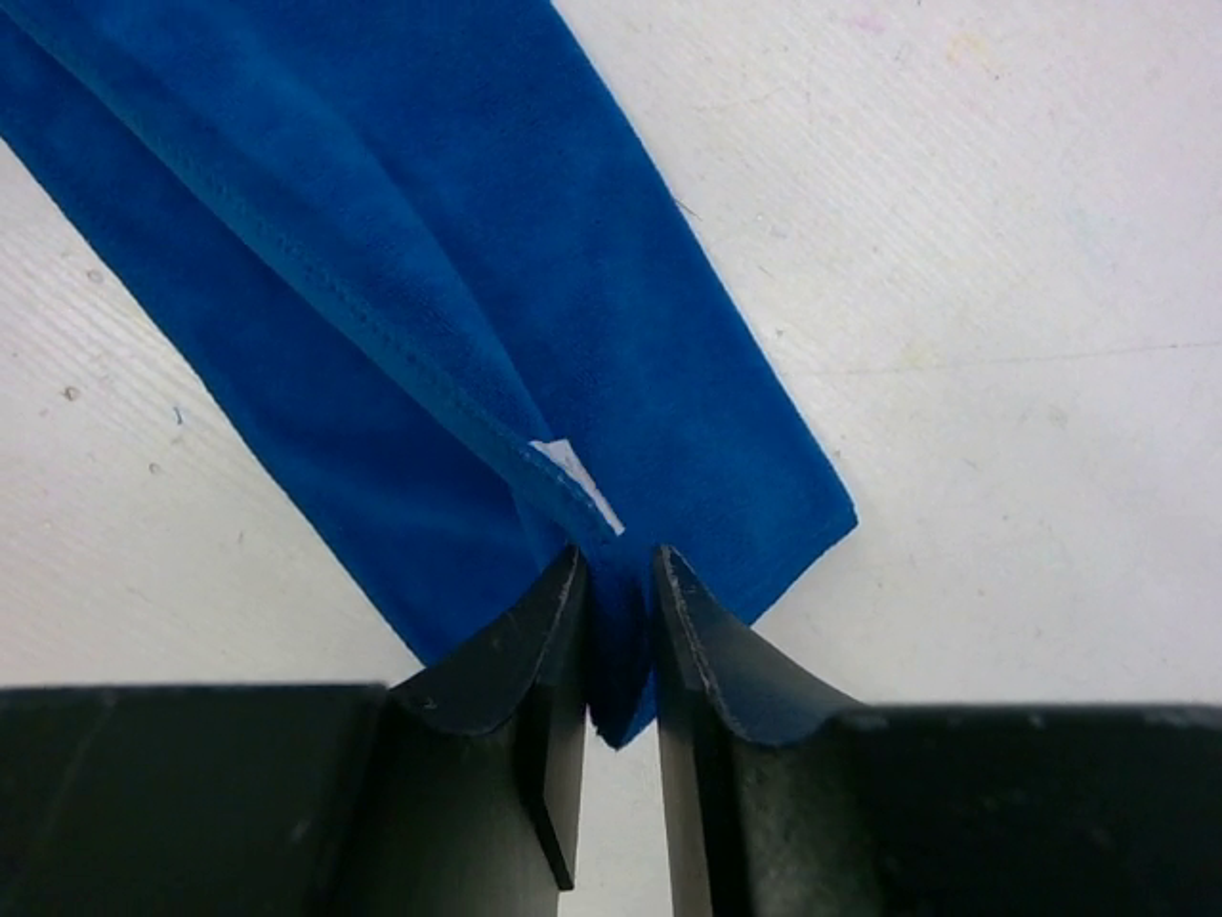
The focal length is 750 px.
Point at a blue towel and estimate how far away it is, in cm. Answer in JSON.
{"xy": [392, 218], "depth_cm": 21.2}
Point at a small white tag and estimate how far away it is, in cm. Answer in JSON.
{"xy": [558, 449], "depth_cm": 23.0}
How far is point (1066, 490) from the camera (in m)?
0.263
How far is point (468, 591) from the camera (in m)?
0.236
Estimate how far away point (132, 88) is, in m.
0.206
